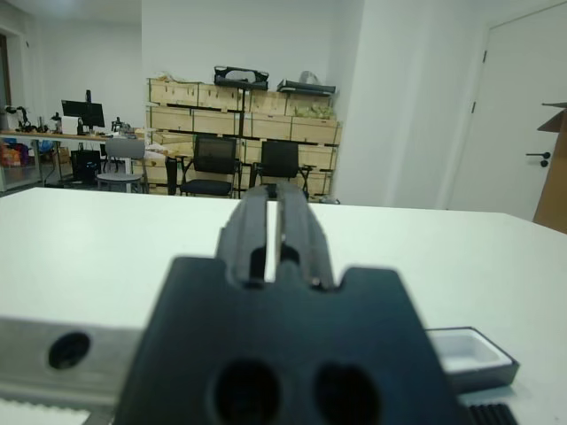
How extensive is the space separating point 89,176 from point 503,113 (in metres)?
4.115

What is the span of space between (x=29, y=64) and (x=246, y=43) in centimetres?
306.3

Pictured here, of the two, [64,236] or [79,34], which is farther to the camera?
[79,34]

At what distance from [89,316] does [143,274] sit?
0.263 ft

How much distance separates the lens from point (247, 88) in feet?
9.770

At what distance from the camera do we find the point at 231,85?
295.2 cm

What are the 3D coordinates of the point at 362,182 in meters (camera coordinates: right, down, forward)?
(1.045, -0.356, 2.958)

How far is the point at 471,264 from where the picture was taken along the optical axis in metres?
0.429

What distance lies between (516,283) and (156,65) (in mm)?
3839

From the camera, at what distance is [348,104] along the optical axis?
2.721m

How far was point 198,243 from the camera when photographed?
1.376 ft

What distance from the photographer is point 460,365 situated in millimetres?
212

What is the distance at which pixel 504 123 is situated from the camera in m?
2.120

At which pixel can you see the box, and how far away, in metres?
(469, 354), 0.230 metres

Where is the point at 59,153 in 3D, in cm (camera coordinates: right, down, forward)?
(-262.9, -75.8, 322.9)

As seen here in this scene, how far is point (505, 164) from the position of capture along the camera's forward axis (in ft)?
6.869

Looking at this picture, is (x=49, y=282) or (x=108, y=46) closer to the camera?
(x=49, y=282)

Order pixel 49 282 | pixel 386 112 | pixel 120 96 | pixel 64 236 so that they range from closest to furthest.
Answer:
pixel 49 282 → pixel 64 236 → pixel 386 112 → pixel 120 96
